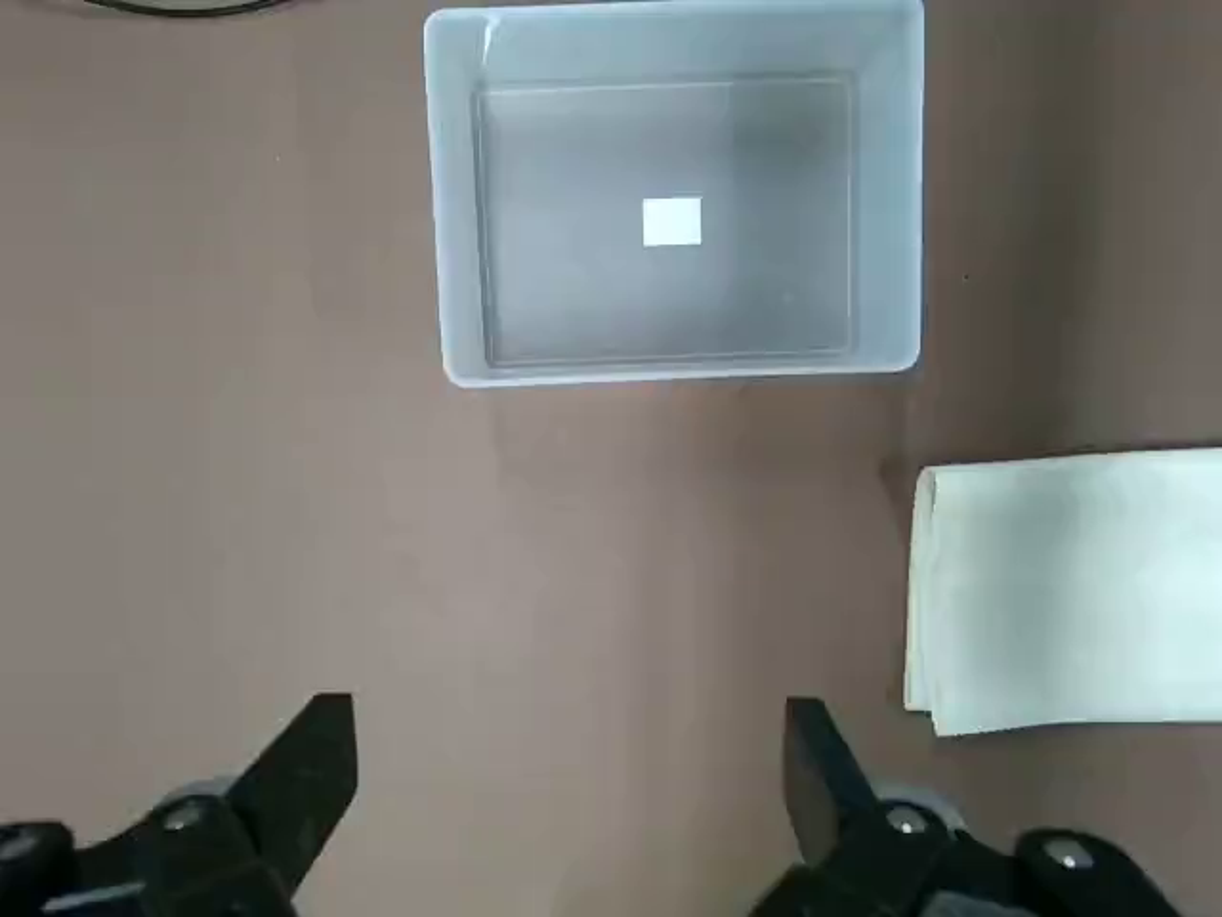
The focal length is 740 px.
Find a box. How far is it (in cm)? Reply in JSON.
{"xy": [461, 213], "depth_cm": 53.8}
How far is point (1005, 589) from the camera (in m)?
0.607
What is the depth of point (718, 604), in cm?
62.3
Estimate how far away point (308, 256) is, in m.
0.587
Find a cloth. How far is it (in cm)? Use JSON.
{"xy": [1070, 583], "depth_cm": 60.5}
